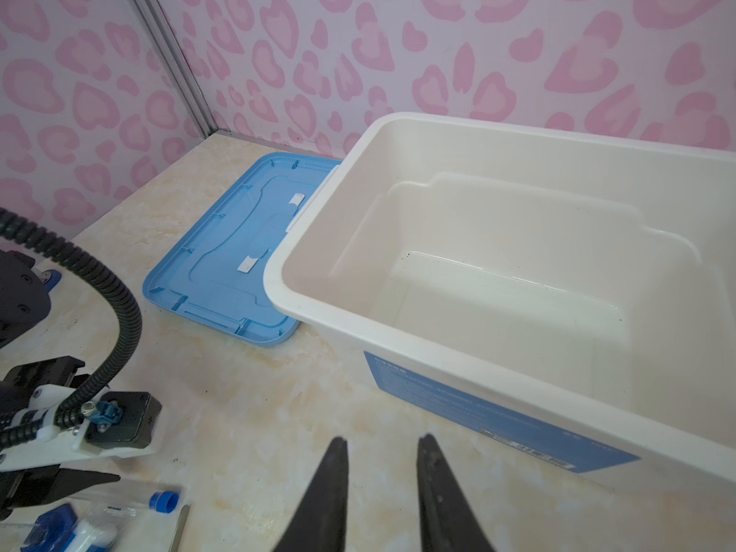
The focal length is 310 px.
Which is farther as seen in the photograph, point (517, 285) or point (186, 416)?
point (517, 285)

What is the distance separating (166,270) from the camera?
0.466 m

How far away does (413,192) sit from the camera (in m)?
0.364

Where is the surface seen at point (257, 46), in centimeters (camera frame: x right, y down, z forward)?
(-19.2, -37.5, 54.6)

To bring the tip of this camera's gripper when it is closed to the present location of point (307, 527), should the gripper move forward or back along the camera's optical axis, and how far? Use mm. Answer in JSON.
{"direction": "back", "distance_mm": 32}

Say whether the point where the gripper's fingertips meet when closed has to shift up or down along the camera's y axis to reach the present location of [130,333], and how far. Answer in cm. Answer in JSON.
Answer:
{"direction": "up", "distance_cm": 2.0}

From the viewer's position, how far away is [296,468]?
0.299 meters

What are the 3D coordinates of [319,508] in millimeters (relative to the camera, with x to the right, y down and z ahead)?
(-10, 47, 66)

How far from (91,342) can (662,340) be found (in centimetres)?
64.5

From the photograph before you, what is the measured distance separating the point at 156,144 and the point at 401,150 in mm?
627

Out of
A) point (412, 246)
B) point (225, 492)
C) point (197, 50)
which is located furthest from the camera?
point (197, 50)

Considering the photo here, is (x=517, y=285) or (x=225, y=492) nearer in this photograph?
(x=225, y=492)

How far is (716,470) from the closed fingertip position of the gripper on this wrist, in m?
0.146

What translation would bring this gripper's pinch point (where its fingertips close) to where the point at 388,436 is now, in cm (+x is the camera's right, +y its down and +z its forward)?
(1.8, 9.8, 21.0)

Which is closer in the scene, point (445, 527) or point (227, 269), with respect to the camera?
point (445, 527)

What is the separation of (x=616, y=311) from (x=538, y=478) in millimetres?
199

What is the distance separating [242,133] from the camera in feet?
2.388

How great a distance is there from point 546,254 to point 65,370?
46.0 centimetres

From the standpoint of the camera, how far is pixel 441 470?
7.6 centimetres

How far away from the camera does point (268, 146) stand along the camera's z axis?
25.67 inches

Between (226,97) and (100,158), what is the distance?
0.866 ft

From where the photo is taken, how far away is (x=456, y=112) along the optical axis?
44.9 cm

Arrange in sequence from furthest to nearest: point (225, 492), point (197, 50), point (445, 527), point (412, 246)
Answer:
point (197, 50) > point (412, 246) > point (225, 492) > point (445, 527)

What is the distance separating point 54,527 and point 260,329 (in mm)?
237

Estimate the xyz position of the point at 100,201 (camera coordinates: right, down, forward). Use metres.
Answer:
(-0.534, -0.140, 0.637)

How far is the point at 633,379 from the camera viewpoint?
0.294 metres

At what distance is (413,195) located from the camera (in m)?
0.366
